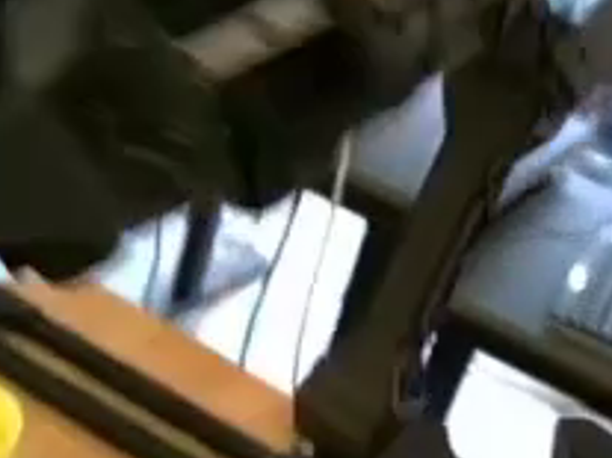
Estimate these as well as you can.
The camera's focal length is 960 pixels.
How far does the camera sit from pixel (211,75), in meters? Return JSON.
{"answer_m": 0.247}
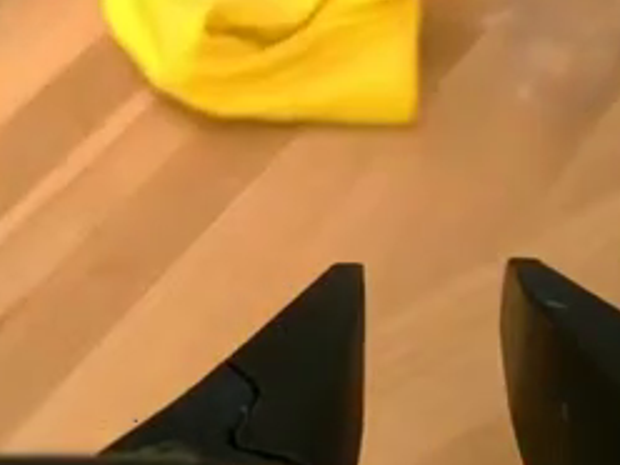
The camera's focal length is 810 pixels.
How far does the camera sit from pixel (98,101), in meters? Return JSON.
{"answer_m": 0.499}
